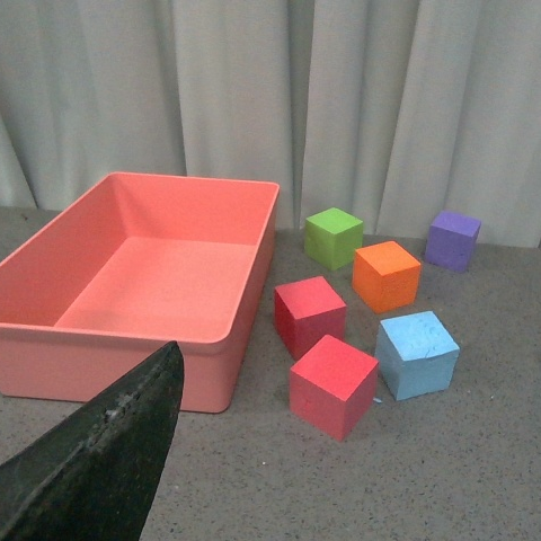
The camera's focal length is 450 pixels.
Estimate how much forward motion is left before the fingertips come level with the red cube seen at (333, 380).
21.6 cm
